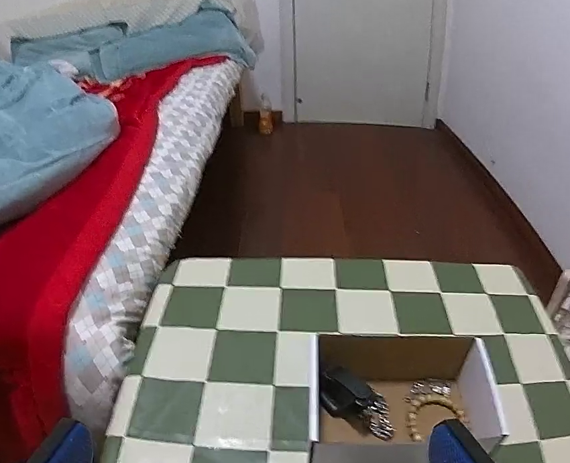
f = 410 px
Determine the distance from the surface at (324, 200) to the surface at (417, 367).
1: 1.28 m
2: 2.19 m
1
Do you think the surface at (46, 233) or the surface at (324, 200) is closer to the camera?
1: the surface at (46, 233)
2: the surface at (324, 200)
1
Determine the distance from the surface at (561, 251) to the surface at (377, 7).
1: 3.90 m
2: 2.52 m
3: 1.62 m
3
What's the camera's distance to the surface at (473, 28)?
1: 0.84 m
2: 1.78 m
2
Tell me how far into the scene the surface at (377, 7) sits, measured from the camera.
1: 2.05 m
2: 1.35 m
1
